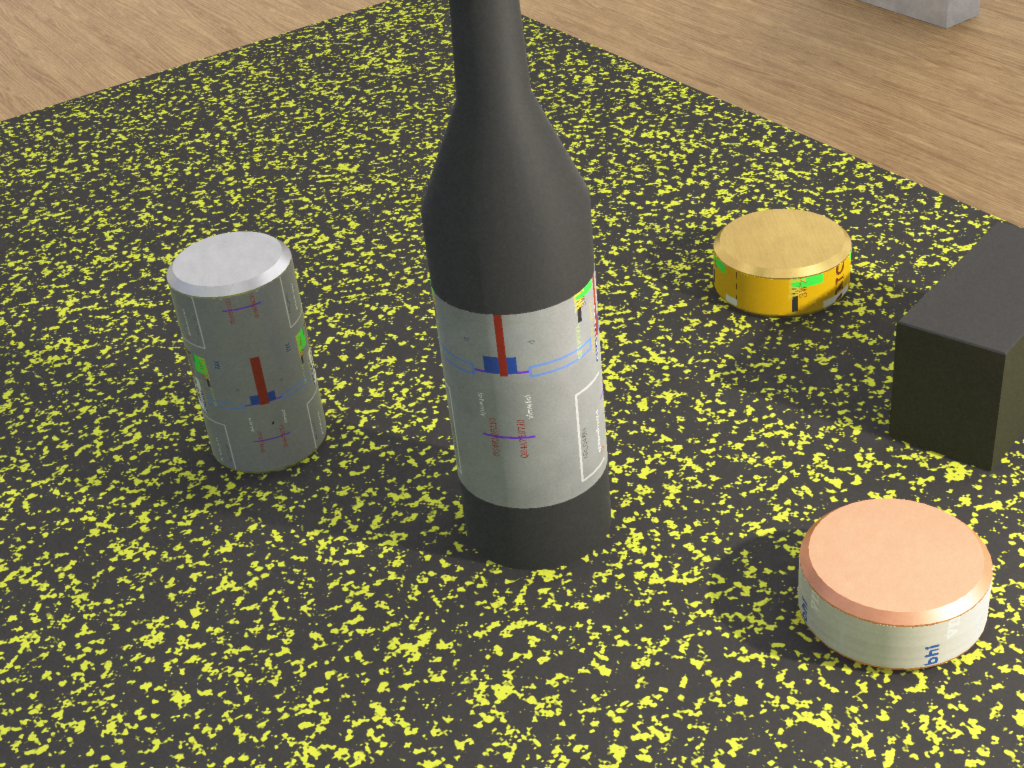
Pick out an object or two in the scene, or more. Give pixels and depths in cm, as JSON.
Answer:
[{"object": "can", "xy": [894, 583], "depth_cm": 62.7}]

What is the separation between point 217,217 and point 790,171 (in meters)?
0.425

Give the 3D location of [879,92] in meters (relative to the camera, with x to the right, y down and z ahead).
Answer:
(0.727, -0.577, 2.811)

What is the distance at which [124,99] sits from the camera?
1.269 metres

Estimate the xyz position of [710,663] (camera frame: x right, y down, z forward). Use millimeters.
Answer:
(90, 127, 646)

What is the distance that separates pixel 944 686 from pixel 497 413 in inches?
9.12

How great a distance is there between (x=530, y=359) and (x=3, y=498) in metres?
0.343

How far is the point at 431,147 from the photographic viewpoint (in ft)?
3.698

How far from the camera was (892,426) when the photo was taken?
0.764 m

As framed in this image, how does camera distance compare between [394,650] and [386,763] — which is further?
[394,650]

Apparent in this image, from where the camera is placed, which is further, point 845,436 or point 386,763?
point 845,436

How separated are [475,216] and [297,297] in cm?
18.8

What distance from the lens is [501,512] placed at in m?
0.691

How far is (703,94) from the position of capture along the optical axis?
1164 millimetres

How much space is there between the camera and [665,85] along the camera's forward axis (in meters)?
1.186

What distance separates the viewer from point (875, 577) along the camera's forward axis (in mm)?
632

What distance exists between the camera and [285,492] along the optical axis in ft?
2.553

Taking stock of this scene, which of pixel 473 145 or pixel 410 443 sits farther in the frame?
pixel 410 443
